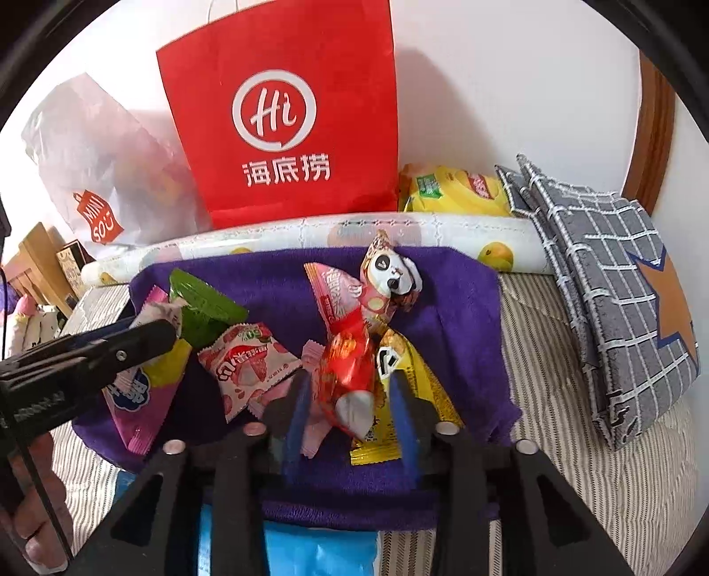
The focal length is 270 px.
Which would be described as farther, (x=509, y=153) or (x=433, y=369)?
(x=509, y=153)

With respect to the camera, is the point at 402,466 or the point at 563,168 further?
the point at 563,168

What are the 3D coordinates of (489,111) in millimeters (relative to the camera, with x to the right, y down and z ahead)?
(188, -264, 261)

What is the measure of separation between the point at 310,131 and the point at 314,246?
10.9 centimetres

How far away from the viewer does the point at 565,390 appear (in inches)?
6.45

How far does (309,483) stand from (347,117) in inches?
11.03

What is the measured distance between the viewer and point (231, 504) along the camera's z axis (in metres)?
0.047

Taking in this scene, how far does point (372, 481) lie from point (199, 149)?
0.334m

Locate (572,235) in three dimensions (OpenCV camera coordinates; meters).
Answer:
(0.191, -0.062, 0.170)

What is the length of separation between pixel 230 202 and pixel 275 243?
3.89 inches

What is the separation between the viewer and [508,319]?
0.710 feet

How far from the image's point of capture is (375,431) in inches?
5.45

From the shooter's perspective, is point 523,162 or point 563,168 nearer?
point 523,162

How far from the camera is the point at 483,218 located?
237mm

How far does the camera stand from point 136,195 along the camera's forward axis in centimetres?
23.1

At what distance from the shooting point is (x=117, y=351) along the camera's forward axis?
3.63 inches

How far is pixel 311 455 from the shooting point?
0.490 ft

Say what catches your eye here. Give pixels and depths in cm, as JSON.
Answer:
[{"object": "panda packet", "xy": [395, 270], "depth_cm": 18.0}, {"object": "yellow chip bag", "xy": [452, 190], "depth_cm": 27.6}, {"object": "red candy wrapper", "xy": [350, 355], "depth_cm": 13.1}, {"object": "yellow packet", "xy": [418, 374], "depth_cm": 13.9}, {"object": "strawberry packet", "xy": [248, 363], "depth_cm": 17.9}]
